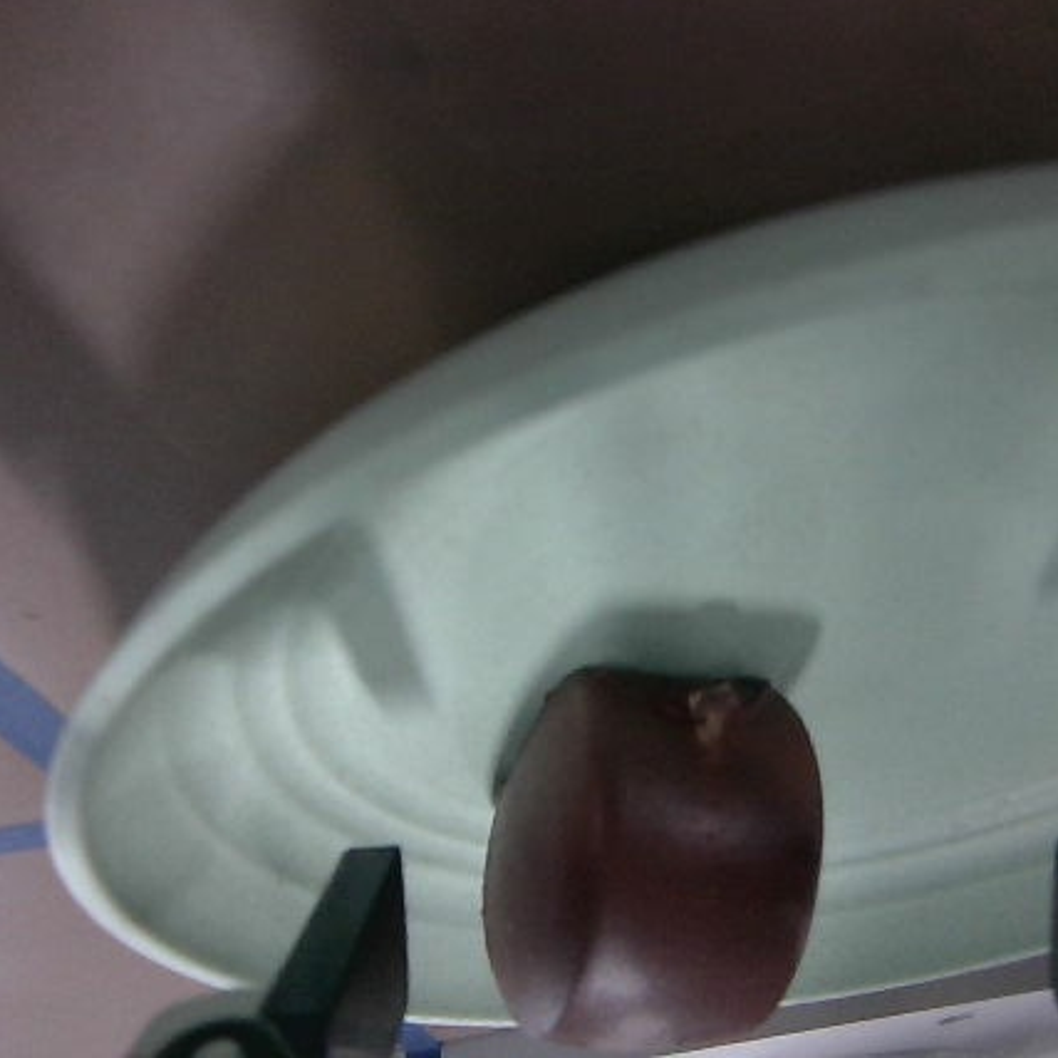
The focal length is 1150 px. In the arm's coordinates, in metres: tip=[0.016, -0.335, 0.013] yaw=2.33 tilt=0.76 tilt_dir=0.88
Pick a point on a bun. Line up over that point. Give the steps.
Bun: at (657, 858)
Where the gripper would land: (722, 880)
Gap right in the image ≈ -0.010 m
Gap up in the image ≈ 0.026 m
Image right, in the arm's axes = (cos(yaw), sin(yaw)) = (cos(2.33), sin(2.33)) = (-0.688, 0.725)
Image up, in the arm's axes = (-sin(yaw), cos(yaw)) = (-0.725, -0.688)
Move = gap right × image right + gap up × image up = -0.010 × (-0.688, 0.725) + 0.026 × (-0.725, -0.688) = (-0.012, -0.025) m
Target = tip + move = (0.016, -0.335) + (-0.012, -0.025) = (0.004, -0.360) m
Length of the move = √((-0.012)² + (-0.025)²) = 0.028 m
Lined up before moving (within 0.02 m)? 0.028 ≥ 0.02, so no
